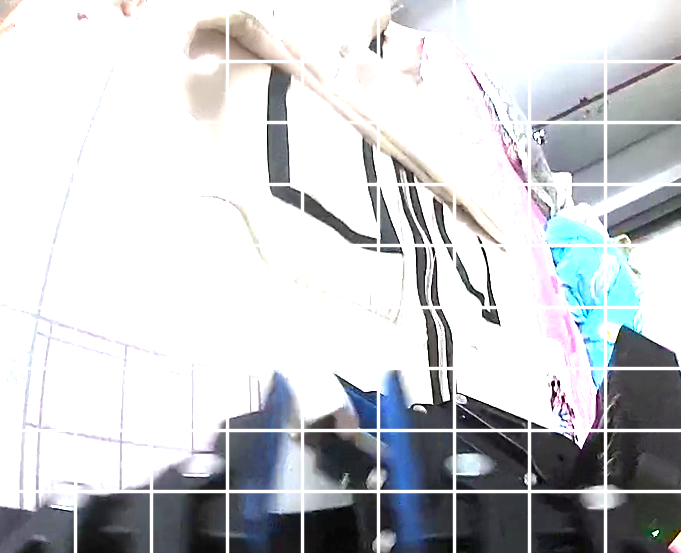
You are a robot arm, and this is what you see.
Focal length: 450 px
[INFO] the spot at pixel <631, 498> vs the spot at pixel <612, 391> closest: The spot at pixel <631, 498>
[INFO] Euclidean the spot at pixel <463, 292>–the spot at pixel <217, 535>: 0.365 metres
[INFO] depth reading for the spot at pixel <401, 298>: 0.311 metres
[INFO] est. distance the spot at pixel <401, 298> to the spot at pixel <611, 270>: 0.909 metres
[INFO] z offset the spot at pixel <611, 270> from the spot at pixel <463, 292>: 0.560 metres
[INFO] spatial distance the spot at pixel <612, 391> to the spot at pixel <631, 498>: 0.059 metres
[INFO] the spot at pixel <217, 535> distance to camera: 0.066 metres
